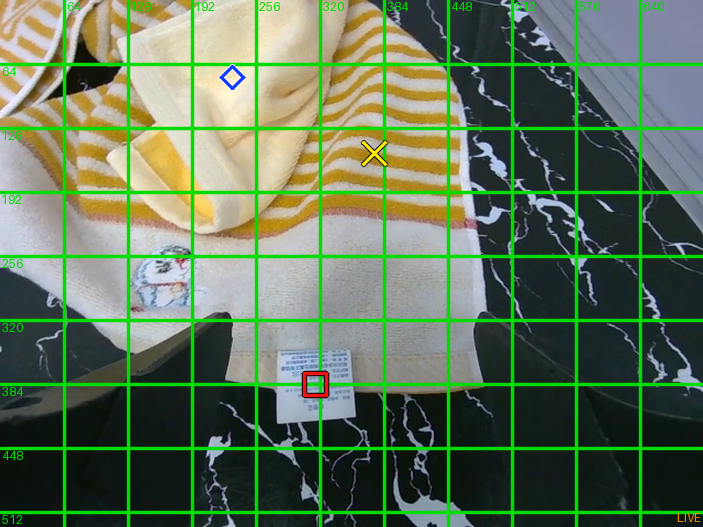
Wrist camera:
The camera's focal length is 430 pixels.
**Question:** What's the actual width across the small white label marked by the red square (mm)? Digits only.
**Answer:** 34

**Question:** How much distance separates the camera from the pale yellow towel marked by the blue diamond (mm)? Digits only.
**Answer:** 254

